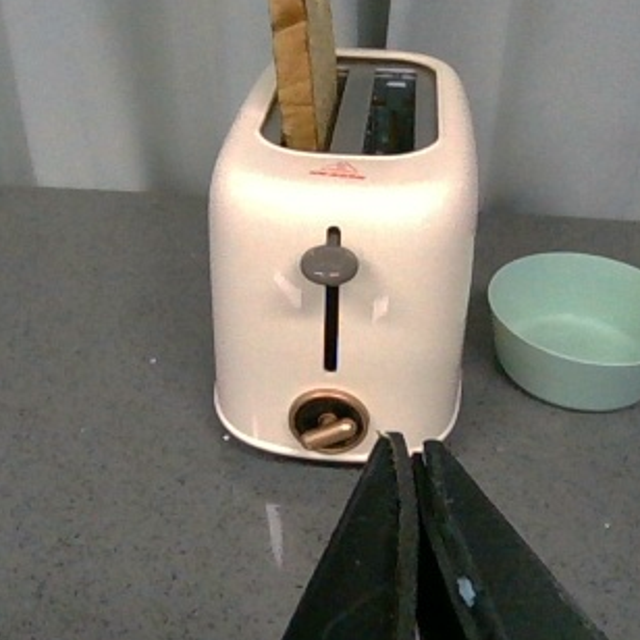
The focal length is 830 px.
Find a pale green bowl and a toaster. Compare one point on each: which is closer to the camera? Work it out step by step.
Pale green bowl: pixel (591, 327), depth ≈ 54.9 cm
Toaster: pixel (341, 248), depth ≈ 34.4 cm
Comparison: 34.4 < 54.9
Closer: toaster
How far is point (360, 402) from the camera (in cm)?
39.5
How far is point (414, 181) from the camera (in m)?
0.36
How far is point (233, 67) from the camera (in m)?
0.65
